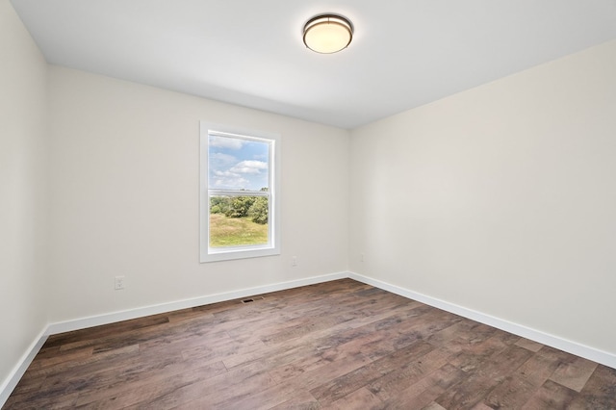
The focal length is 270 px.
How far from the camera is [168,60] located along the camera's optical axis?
2393 millimetres

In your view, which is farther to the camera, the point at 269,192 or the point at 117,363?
the point at 269,192

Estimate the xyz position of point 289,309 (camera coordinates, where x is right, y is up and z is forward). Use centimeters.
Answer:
(-22, -122, 310)

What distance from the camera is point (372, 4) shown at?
171 cm

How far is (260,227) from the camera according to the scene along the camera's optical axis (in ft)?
12.4

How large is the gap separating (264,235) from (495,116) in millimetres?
3078

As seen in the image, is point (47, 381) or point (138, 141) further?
point (138, 141)

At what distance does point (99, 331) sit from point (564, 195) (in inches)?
172

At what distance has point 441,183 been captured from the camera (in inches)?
126

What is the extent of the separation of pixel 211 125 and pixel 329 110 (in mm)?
1553

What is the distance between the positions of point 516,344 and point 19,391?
374cm

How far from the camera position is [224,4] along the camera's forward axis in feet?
5.69

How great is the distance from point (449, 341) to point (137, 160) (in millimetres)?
3572

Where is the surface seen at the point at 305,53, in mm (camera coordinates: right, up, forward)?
(-21, 1299, 2277)

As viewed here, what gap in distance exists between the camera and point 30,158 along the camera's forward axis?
208cm

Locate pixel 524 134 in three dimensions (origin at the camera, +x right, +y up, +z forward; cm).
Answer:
(204, 67, 251)

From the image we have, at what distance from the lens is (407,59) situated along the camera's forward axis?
2.35m

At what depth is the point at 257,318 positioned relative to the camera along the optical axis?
287 centimetres

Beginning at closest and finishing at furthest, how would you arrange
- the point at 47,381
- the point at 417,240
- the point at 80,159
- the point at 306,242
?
the point at 47,381, the point at 80,159, the point at 417,240, the point at 306,242

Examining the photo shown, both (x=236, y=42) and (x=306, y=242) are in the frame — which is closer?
(x=236, y=42)

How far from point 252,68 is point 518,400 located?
10.7 ft

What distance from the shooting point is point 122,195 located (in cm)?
276

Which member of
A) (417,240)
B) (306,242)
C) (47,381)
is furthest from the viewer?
(306,242)
